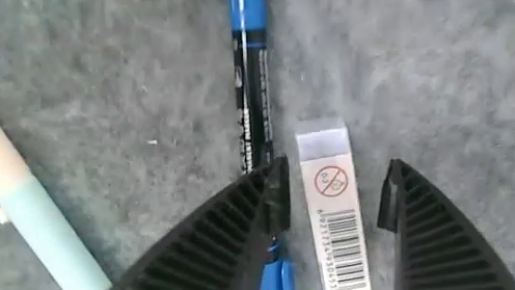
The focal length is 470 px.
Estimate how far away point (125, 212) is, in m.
0.16
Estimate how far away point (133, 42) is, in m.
0.15
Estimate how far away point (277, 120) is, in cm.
15.5
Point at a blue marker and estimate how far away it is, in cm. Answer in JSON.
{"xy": [248, 57], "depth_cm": 14.1}
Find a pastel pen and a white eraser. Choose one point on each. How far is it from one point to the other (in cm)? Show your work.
Pastel pen: at (39, 229), depth ~ 14.9 cm
White eraser: at (332, 235), depth ~ 15.5 cm
Gap in the image plane ~ 9.3 cm
Depth gap = 15.5 - 14.9 = 0.6 cm
Straight-line distance = sqrt(gap in the image plane**2 + depth gap**2) = sqrt(9.3**2 + 0.6**2) = 9.3 cm
